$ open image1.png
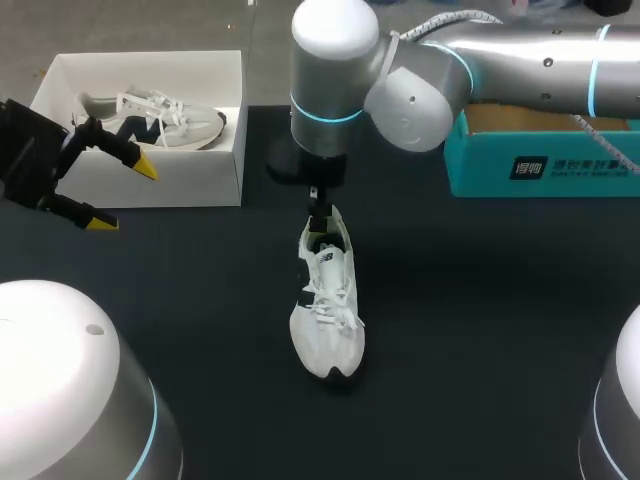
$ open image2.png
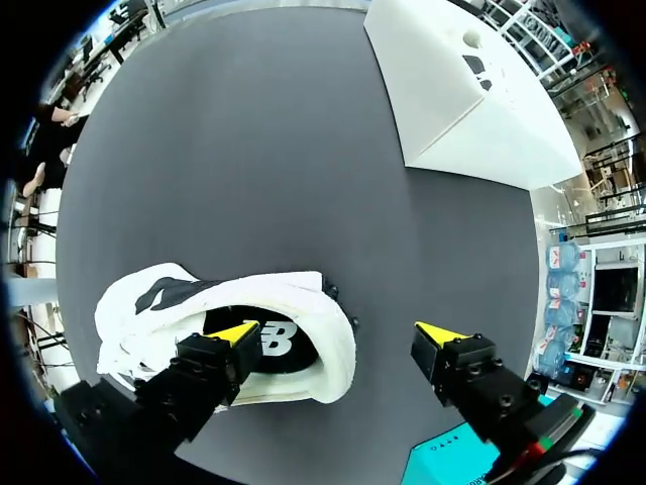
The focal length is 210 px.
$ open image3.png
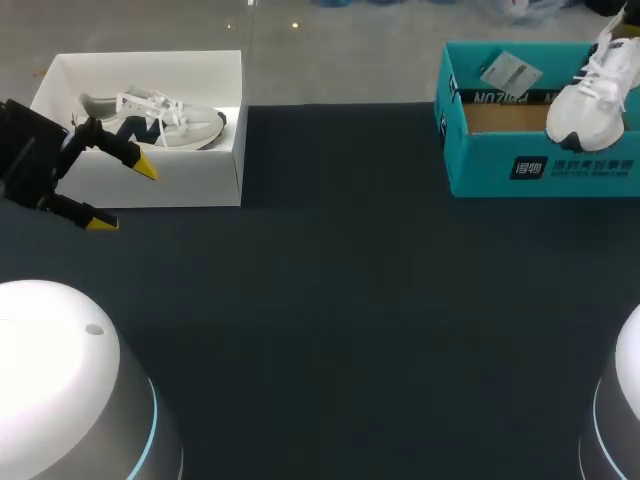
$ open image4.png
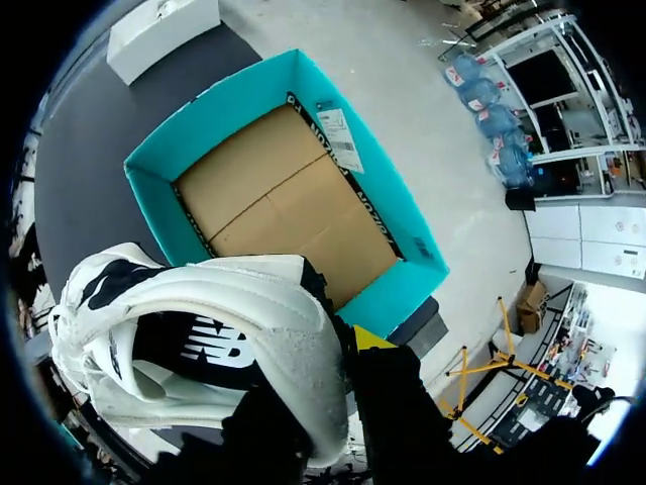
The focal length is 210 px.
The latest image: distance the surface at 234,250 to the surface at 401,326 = 0.389 metres.
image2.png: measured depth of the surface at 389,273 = 0.215 metres.
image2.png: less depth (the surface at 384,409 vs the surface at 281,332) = The surface at 281,332.
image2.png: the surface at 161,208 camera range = 0.177 metres.
